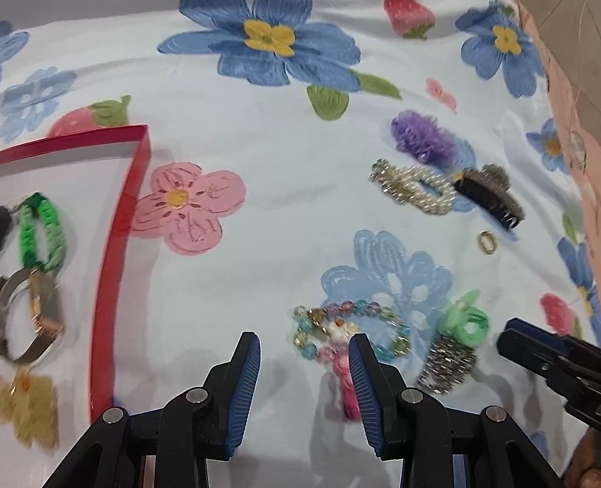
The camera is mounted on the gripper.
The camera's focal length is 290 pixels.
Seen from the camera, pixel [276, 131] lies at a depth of two hundred thirty-seven millimetres.
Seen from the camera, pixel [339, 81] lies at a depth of three hundred twenty-seven millimetres.
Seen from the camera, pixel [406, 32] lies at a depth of four hundred seven millimetres.
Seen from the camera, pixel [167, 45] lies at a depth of two hundred sixty-five millimetres.
